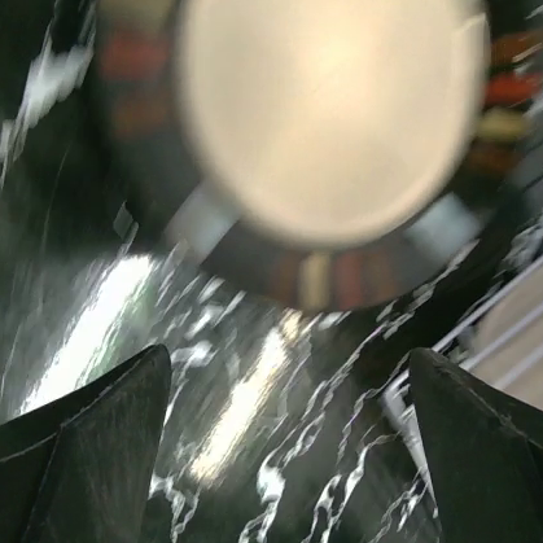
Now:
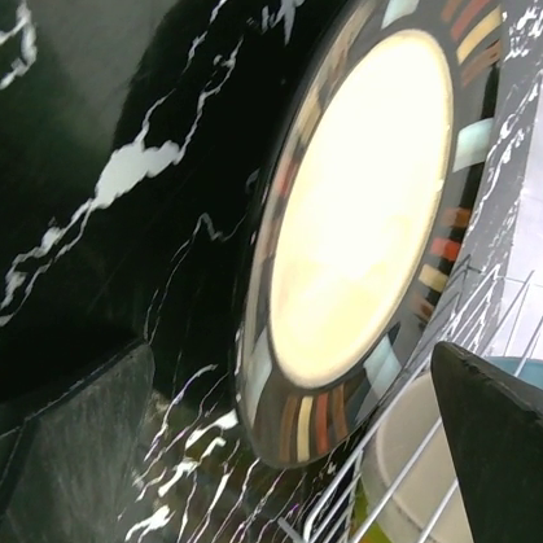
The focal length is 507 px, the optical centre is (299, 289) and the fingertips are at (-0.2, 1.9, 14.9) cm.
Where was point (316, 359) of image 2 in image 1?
[326, 221]
